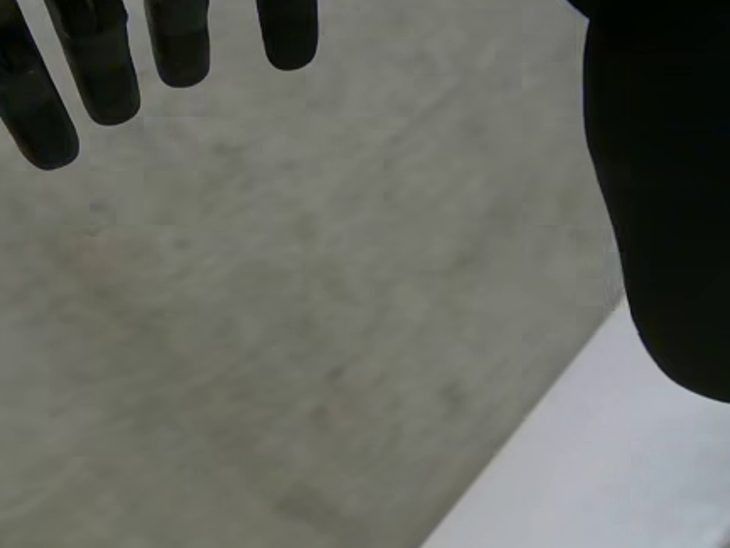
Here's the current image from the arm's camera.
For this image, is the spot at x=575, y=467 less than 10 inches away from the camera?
Nope.
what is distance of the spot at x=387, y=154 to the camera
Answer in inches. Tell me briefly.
Approximately 27.8 inches.
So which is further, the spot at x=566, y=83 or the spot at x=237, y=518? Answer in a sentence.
I think the spot at x=566, y=83.
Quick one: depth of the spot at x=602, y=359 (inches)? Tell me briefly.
26.1 inches, roughly.
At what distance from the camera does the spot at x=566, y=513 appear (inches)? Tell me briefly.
About 18.5 inches from the camera.
